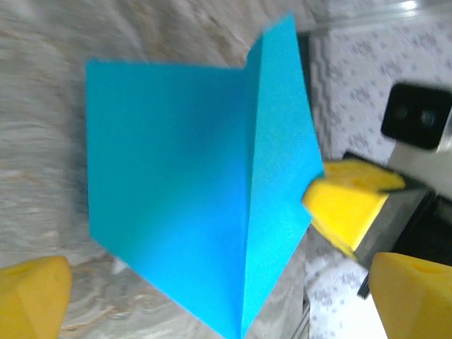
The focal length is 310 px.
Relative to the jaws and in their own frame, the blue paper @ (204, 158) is 0.6 centimetres left, 1.1 centimetres up and 5.7 centimetres forward.
